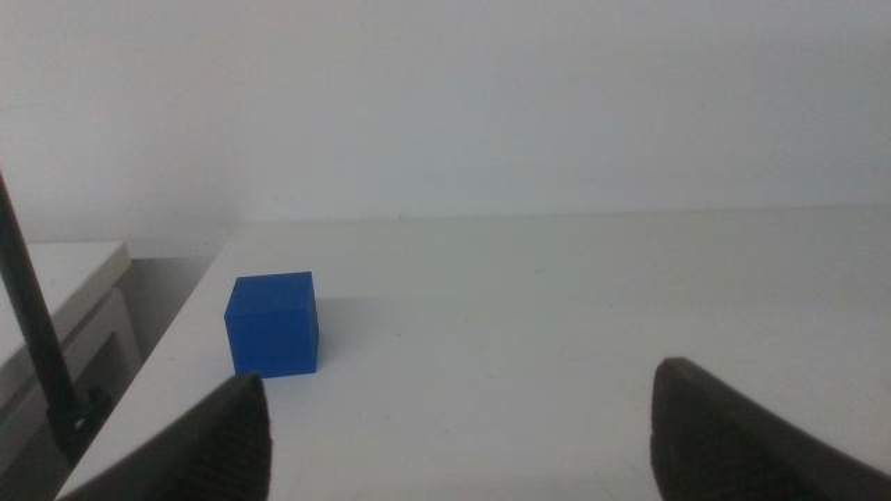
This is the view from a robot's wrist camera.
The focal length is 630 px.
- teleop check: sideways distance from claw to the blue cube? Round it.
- 11 cm to the left
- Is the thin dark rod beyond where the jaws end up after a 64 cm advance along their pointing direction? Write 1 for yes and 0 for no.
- 0
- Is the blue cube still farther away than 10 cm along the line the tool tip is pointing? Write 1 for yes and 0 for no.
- 1
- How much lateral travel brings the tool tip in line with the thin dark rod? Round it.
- 28 cm to the left
